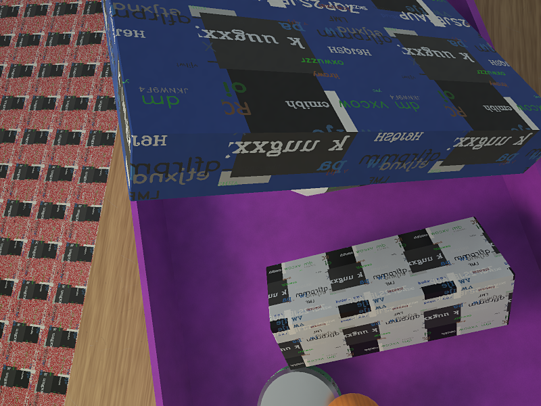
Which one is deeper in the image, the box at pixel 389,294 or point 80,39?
Point 80,39

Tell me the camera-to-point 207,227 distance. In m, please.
About 0.497m

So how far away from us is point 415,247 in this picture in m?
About 0.381m

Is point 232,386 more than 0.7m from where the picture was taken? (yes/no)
No

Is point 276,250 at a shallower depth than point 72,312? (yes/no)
Yes

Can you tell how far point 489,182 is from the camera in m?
About 0.450m

